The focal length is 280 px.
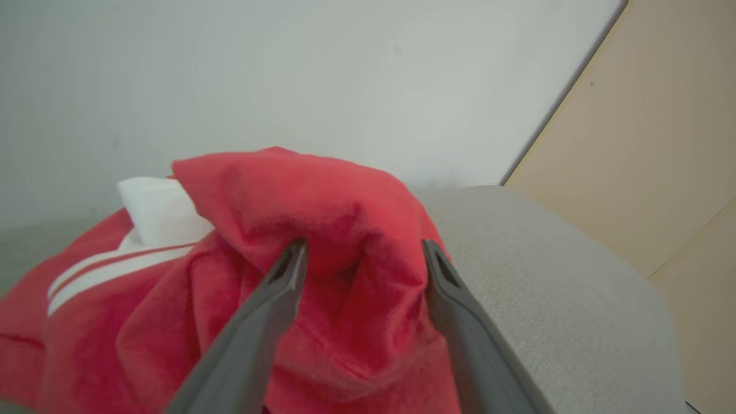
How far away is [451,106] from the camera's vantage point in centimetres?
58.5

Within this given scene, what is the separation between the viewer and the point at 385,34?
0.402 m

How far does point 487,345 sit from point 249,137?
0.410 metres

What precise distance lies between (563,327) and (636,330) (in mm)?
135

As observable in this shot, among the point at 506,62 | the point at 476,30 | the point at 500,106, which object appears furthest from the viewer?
the point at 500,106

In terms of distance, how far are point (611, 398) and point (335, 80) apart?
47.0 centimetres

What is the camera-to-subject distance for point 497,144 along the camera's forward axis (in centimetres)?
80.6

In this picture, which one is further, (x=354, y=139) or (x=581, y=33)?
(x=581, y=33)

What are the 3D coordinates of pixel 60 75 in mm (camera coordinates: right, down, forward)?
(-285, -145, 244)

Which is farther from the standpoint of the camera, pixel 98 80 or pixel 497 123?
pixel 497 123

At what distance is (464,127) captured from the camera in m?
0.663

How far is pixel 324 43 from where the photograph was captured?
36.4 cm

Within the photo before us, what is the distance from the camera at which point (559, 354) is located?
229 mm

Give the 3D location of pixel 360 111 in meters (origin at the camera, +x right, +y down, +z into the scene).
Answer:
(-0.008, -0.196, 0.467)

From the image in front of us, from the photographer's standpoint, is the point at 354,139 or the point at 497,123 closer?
the point at 354,139

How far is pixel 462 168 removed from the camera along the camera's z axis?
30.89 inches

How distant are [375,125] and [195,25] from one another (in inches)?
11.78

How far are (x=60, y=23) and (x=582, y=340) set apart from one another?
0.552 metres

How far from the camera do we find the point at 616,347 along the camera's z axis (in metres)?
0.265

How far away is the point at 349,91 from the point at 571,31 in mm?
641

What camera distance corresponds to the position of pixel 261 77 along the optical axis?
0.350 meters

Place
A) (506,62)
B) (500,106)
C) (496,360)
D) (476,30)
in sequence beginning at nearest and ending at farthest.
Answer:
(496,360), (476,30), (506,62), (500,106)

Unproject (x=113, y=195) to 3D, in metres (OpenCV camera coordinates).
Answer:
(-0.311, -0.041, 0.338)
